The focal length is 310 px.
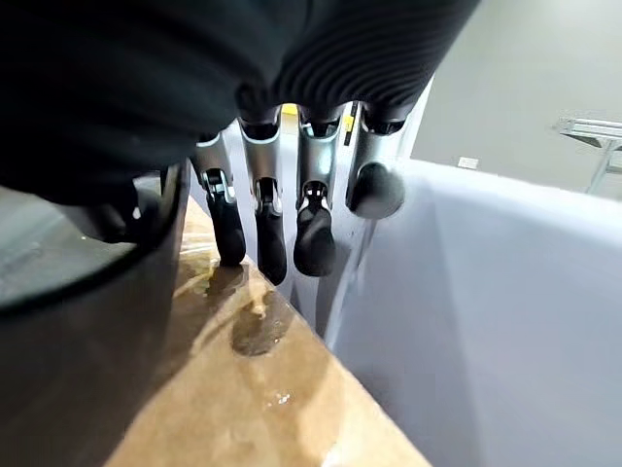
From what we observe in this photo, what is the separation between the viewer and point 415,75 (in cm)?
6.9

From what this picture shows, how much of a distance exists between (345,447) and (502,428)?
15.4 centimetres

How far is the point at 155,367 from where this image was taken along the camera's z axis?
8.0 cm

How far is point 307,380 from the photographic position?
8.0 centimetres

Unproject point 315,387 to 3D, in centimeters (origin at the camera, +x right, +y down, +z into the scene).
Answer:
(0.5, 3.6, 7.9)

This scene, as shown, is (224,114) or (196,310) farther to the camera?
(196,310)

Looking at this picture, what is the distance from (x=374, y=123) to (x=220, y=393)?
84 mm

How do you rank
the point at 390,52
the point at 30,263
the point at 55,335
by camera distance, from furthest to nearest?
1. the point at 30,263
2. the point at 55,335
3. the point at 390,52

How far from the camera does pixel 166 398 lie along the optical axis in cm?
7.2

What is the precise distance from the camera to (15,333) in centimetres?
9.5

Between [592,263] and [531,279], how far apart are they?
2.5 centimetres

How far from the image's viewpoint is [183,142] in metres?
0.07

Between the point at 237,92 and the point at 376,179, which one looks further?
the point at 376,179

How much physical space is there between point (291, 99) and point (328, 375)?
71 mm

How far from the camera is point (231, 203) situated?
139 millimetres

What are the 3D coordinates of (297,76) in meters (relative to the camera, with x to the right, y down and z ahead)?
(0.000, -0.038, 0.068)

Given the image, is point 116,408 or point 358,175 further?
point 358,175

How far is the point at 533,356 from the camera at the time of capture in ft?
0.52

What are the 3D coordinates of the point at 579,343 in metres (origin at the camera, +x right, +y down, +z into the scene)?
(0.135, 0.045, 0.145)

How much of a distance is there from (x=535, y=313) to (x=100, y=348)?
0.19 meters

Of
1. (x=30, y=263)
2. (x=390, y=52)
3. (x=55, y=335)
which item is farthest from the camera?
(x=30, y=263)

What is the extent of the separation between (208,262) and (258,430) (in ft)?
0.26

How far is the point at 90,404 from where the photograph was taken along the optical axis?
7.2cm
